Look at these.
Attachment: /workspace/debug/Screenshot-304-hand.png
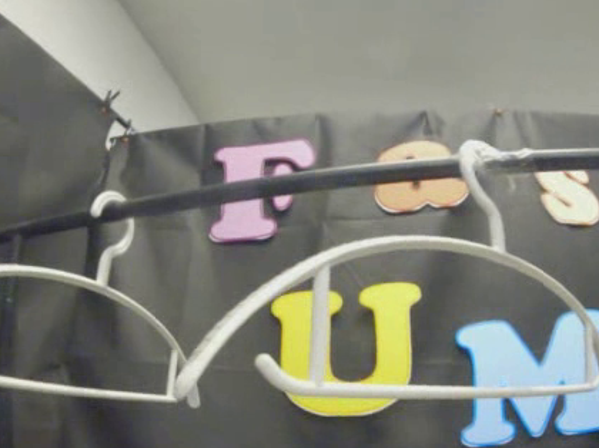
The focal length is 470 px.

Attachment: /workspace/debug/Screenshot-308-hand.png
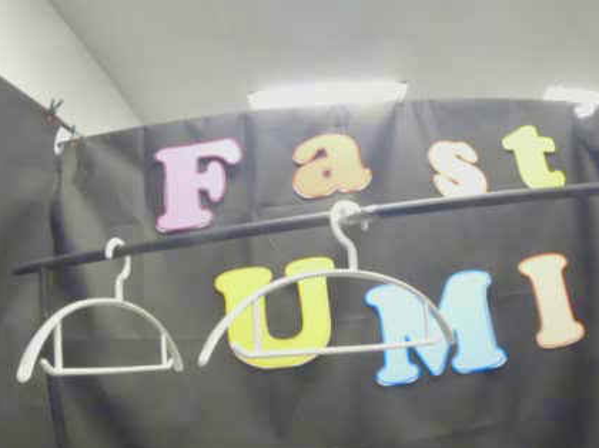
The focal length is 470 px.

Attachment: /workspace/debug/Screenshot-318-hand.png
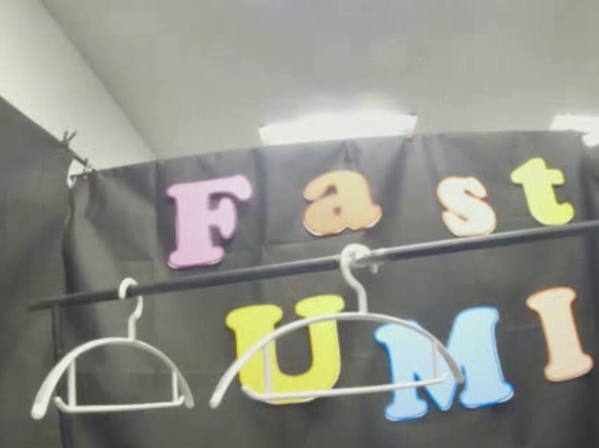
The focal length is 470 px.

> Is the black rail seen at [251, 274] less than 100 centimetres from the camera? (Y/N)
Y
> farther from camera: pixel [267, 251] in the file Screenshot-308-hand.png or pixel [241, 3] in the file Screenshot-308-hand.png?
The more distant is pixel [241, 3] in the file Screenshot-308-hand.png.
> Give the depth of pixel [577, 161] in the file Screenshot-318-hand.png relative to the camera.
Looks like 144.4 centimetres.
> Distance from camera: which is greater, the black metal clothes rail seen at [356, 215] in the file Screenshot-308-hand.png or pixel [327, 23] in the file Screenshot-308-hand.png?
Pixel [327, 23] in the file Screenshot-308-hand.png is further away.
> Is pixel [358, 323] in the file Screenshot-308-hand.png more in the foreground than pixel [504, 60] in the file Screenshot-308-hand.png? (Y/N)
Y
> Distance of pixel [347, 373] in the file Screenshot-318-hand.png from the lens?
Roughly 109.8 centimetres from the viewpoint.
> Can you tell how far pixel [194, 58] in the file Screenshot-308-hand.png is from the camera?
Around 281.9 centimetres.
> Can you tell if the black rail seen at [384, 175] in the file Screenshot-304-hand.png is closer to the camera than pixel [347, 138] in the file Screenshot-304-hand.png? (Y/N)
Y
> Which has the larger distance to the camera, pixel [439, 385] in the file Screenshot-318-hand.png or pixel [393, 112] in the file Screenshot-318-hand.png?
I'd go with pixel [393, 112] in the file Screenshot-318-hand.png.
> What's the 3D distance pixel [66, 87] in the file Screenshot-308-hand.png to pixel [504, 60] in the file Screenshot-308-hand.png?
roughly 260.2 centimetres
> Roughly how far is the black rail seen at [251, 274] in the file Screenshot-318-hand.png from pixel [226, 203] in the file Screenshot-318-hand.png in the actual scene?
Straight line: 87.0 centimetres.
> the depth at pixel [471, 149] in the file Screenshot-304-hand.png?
About 31.9 centimetres.
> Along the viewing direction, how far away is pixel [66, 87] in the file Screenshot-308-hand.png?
Approximately 214.3 centimetres.
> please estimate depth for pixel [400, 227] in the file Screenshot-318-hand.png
Around 134.8 centimetres.
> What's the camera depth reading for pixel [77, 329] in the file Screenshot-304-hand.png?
Depth: 95.1 centimetres.
